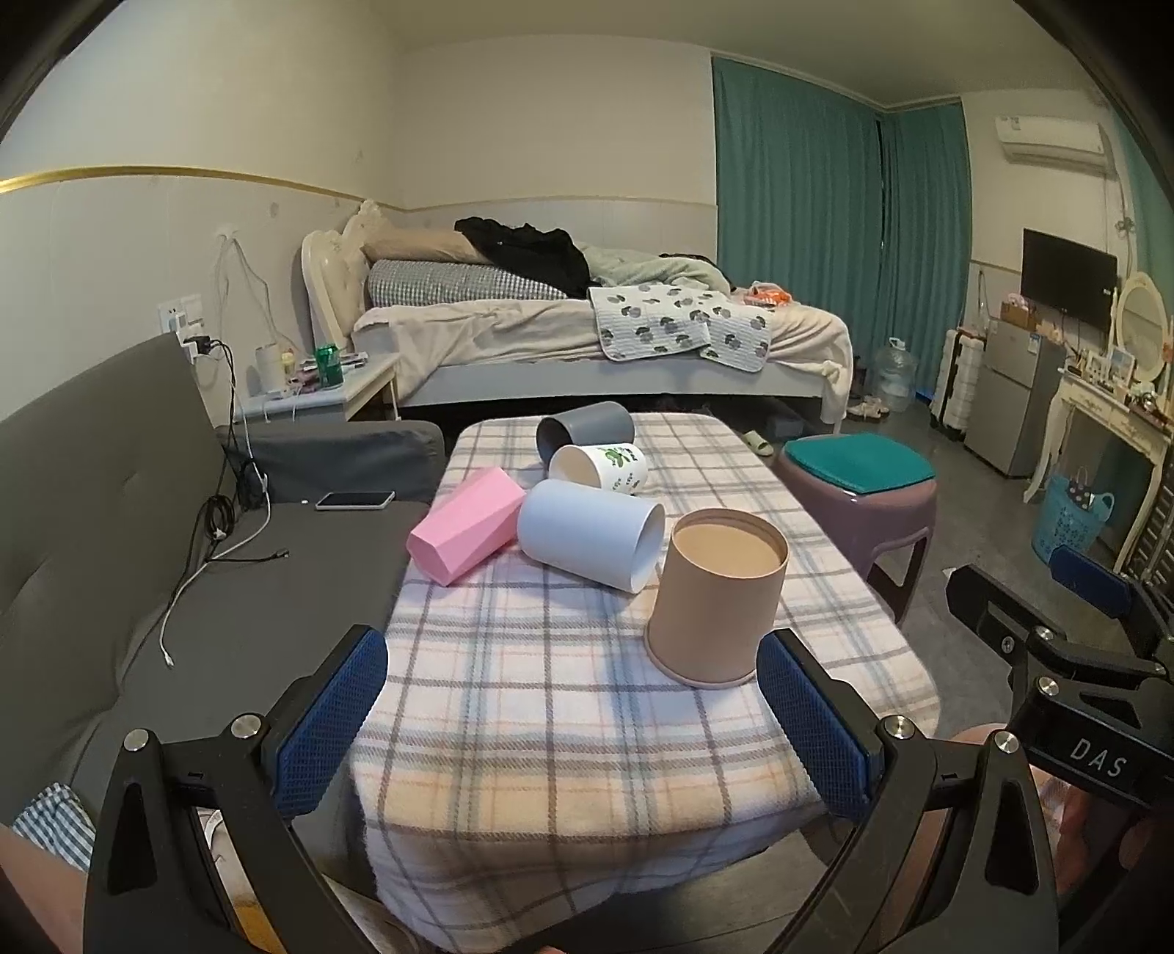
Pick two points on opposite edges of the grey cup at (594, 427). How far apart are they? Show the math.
Physical size ≈ 11.6 cm
Edge pixels: (536, 444), (631, 417)
Size in the image = √((631 − 536)² + (444 − 417)²) = 99 px
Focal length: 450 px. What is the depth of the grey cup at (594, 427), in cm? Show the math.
Depth = focal length × physical size ÷ size in the image = 450 × 11.6 ÷ 99 = 52.7 cm
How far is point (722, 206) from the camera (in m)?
2.509
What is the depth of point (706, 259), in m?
2.124
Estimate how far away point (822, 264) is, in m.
2.701
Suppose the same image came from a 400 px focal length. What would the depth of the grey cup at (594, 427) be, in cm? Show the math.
Depth = focal length × physical size ÷ size in the image = 400 × 11.6 ÷ 99 = 46.9 cm
